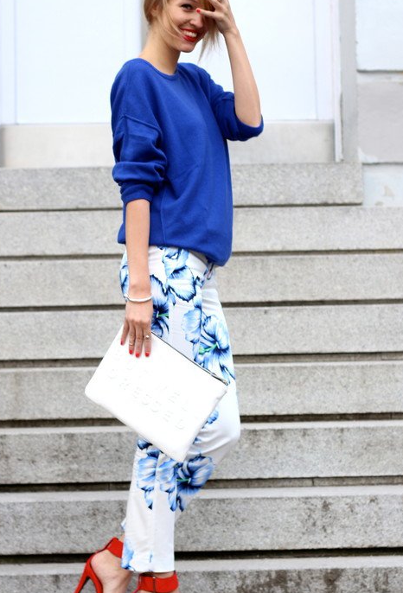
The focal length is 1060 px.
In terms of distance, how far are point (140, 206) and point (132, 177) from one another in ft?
0.26

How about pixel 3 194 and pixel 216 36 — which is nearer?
pixel 216 36

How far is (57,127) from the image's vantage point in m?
5.35

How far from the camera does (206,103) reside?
3.04 m

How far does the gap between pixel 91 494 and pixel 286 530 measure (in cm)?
66

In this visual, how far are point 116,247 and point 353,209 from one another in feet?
3.33

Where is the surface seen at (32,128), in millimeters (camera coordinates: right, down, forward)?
(-851, -846, 5330)

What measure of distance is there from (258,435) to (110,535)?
610mm

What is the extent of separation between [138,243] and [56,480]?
1131 millimetres

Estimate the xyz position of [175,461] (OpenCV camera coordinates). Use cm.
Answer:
(-7, 43, 281)

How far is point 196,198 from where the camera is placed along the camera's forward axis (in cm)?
288

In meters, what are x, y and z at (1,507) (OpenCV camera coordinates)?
(-0.64, 0.68, 3.42)

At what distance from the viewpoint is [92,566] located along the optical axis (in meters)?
3.08

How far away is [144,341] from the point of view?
2806 mm

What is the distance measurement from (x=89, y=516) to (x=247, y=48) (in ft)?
9.38

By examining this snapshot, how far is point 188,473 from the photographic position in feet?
9.67

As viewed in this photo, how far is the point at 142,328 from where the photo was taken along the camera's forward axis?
2795mm

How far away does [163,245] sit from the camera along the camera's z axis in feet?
9.44

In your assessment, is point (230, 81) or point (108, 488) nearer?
point (108, 488)

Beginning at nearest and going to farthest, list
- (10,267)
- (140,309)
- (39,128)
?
(140,309) < (10,267) < (39,128)

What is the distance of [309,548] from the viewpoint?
11.2 ft

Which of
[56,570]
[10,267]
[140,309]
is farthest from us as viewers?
[10,267]
